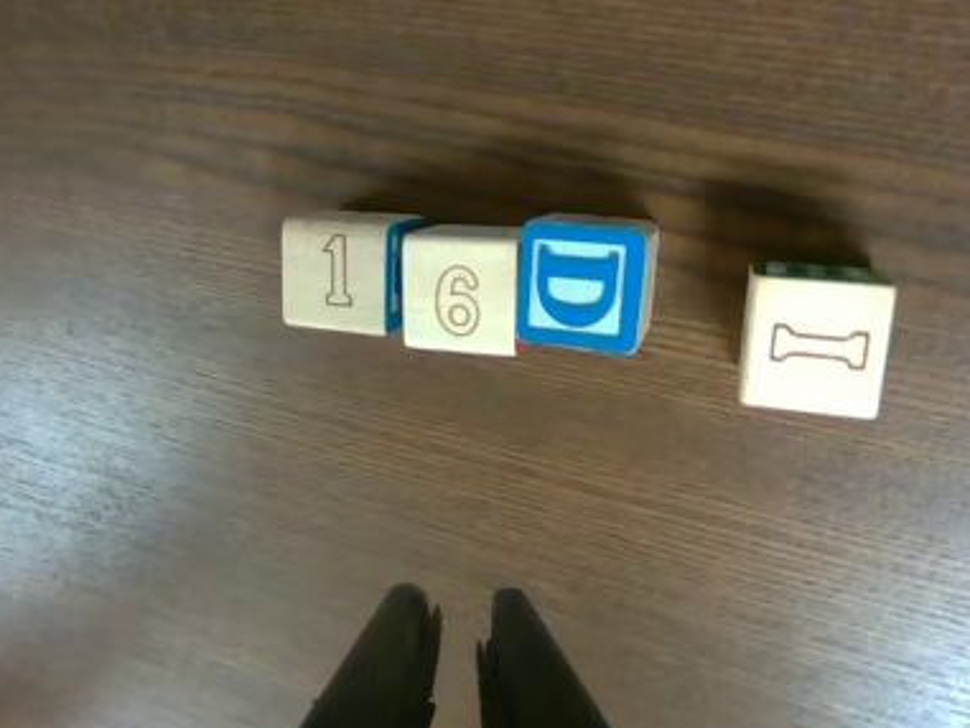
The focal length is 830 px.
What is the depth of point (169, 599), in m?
0.302
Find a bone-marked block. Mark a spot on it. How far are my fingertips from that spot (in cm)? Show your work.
Where the fingertips would meet: at (451, 629), depth: about 9.5 cm
Bone-marked block: at (821, 306), depth: about 18.2 cm
Forward = object depth - fingertip depth = 18.2 - 9.5 = 8.7 cm
Right of the fingertips: about 8.1 cm
Down from the fingertips: about -3.9 cm
Straight-line distance = sqrt(forward^2 + right^2 + down^2) = sqrt(8.7^2 + 8.1^2 + (-3.9)^2) = 12.5 cm
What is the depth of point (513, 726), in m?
0.065
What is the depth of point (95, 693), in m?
0.325
